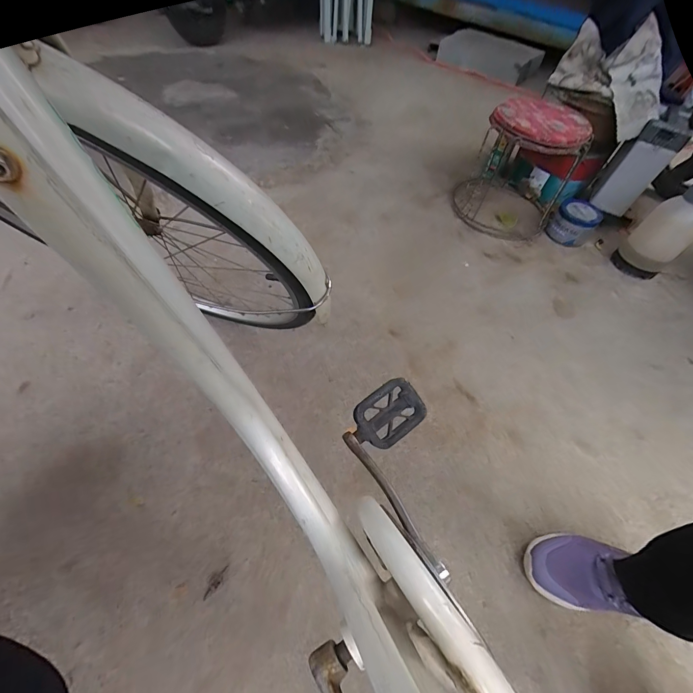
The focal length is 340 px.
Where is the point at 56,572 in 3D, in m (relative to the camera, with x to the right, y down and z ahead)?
(-0.449, 0.349, 0.529)

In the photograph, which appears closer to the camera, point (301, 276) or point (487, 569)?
point (301, 276)

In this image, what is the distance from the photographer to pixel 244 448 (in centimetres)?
64.2

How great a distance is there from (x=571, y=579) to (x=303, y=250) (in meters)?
0.613

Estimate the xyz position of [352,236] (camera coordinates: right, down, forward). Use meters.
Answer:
(0.017, -0.326, 1.019)

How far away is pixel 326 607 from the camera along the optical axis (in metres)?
0.519

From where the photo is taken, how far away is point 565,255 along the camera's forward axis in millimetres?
1039

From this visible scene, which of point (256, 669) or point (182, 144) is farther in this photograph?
point (256, 669)

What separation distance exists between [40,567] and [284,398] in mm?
453

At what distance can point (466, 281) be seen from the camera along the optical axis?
96.3 cm

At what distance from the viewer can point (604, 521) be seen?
2.053 feet

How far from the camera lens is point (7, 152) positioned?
121 millimetres

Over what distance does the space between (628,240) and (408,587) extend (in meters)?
1.190

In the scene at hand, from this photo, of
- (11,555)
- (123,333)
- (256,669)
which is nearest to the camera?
(256,669)

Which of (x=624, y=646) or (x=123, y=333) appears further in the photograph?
(x=123, y=333)

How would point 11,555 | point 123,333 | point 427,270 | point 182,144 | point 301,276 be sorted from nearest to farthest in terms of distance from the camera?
point 182,144 < point 301,276 < point 11,555 < point 123,333 < point 427,270

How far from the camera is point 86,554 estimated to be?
0.544m

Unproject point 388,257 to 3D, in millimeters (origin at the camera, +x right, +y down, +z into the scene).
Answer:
(122, -256, 985)

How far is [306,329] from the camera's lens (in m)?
0.800

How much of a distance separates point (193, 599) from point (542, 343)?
889mm

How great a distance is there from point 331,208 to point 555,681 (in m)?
1.168

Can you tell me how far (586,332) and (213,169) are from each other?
943 millimetres

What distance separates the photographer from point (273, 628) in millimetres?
508
